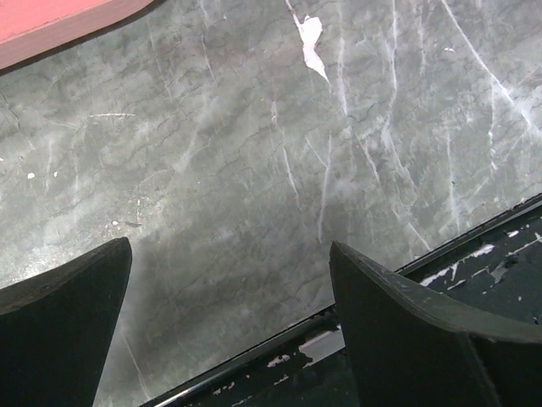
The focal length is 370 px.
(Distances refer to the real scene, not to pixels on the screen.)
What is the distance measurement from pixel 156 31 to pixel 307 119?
87 millimetres

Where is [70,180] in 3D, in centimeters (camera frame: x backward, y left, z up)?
(-16.4, 9.4, 1.1)

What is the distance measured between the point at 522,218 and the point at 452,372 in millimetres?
171

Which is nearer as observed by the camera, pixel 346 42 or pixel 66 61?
pixel 66 61

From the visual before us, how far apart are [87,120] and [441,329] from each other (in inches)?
6.53

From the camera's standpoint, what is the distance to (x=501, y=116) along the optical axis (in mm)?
204

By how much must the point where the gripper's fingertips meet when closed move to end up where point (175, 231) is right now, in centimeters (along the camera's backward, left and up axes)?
(-2.2, 2.8, 0.5)

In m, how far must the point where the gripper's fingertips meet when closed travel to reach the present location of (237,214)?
0.031

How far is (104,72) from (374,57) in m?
0.136

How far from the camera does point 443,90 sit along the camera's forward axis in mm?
199

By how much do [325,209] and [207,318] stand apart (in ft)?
0.254

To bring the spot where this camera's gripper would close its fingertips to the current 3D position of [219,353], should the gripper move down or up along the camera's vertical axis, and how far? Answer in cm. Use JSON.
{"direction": "down", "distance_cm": 5.2}

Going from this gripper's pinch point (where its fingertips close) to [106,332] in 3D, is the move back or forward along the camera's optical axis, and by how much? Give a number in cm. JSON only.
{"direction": "back", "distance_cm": 2.9}

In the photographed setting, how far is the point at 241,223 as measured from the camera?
0.176 meters

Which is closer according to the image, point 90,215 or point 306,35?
point 90,215

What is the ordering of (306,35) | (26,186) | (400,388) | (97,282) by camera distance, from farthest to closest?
(306,35)
(26,186)
(97,282)
(400,388)

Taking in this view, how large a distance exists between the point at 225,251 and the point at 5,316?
0.110 metres

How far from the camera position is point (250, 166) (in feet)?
0.586

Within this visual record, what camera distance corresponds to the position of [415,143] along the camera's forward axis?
194 mm

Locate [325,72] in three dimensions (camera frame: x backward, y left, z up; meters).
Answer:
(-0.189, -0.028, 0.067)

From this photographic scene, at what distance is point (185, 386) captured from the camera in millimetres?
166

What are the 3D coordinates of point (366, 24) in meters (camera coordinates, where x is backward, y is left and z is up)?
(-0.195, -0.050, 0.094)

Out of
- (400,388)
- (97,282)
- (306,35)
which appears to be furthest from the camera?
(306,35)

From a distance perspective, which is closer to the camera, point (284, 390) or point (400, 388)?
point (400, 388)

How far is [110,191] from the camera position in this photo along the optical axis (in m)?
0.167

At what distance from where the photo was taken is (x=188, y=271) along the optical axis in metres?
0.170

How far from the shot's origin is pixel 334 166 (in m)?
0.186
